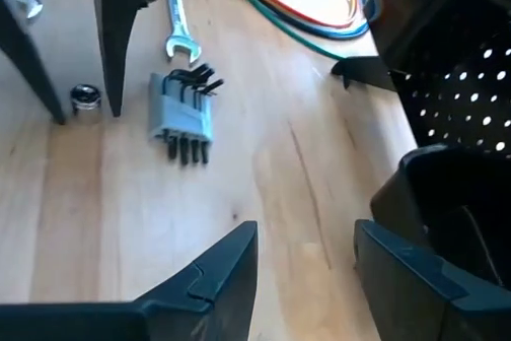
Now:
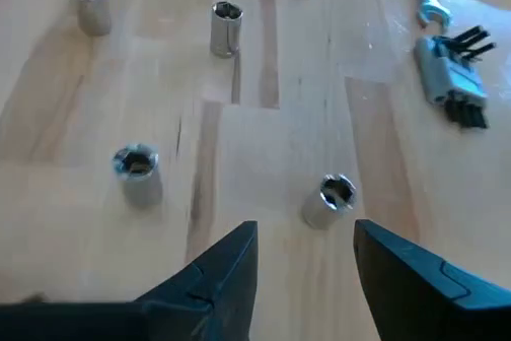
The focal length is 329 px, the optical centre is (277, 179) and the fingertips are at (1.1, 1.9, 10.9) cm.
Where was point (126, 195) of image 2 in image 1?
out of view
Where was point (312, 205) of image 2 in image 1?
out of view
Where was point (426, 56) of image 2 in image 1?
[154, 91]
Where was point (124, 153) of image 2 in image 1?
out of view
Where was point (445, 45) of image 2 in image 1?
[178, 80]
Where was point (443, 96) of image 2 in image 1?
[160, 135]
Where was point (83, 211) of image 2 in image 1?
out of view
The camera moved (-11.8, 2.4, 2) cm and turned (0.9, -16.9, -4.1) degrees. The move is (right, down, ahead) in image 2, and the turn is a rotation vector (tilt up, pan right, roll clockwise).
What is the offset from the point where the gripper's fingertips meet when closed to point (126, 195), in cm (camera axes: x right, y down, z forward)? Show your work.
Same point in image 1: out of view, so can't triangulate
Estimated depth: about 13.8 cm
Right of the camera = (x - centre x) * depth / focal length = (126 - 277) * 13.8 / 329 = -6.3 cm
Down from the camera = (y - centre y) * depth / focal length = (195 - 179) * 13.8 / 329 = 0.7 cm
From the fingertips = (right, down, depth) - fingertips = (-6.3, 0.7, 13.8) - (1.1, 1.9, 10.9) = (-7.4, -1.2, 2.9) cm
Between the fingers? no
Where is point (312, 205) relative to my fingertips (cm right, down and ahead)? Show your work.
Same point in image 1: out of view, so can't triangulate
Estimated depth: about 14.9 cm
Right of the camera = (x - centre x) * depth / focal length = (312 - 277) * 14.9 / 329 = 1.6 cm
Down from the camera = (y - centre y) * depth / focal length = (205 - 179) * 14.9 / 329 = 1.2 cm
From the fingertips = (right, down, depth) - fingertips = (1.6, 1.2, 14.9) - (1.1, 1.9, 10.9) = (0.5, -0.7, 4.0) cm
Between the fingers? no
